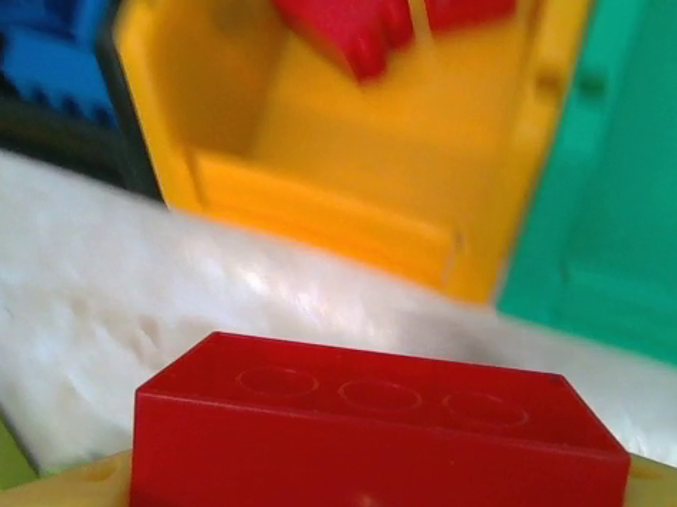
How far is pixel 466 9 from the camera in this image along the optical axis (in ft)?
0.67

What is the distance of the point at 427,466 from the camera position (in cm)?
6.8

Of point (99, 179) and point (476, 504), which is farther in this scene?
point (99, 179)

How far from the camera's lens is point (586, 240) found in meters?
0.20

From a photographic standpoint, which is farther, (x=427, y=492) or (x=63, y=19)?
(x=63, y=19)

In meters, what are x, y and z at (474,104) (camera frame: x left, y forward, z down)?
(-0.052, 0.211, -0.056)

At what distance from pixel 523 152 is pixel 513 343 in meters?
0.09

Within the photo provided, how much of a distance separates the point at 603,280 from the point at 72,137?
187mm

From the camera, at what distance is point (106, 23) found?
0.17 m

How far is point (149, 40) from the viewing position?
162 millimetres

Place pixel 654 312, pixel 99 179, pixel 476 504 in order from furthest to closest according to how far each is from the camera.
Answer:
pixel 99 179 → pixel 654 312 → pixel 476 504

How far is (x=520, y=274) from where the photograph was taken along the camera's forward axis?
0.16 meters

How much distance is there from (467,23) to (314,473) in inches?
7.45

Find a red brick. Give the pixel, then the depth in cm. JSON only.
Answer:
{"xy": [373, 466], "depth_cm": 6.9}

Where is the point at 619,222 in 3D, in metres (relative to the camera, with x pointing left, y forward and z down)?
(-0.099, 0.195, -0.011)

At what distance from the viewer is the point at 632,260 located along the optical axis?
0.19m

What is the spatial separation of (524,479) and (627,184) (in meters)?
0.16

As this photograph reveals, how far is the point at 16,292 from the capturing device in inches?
10.22
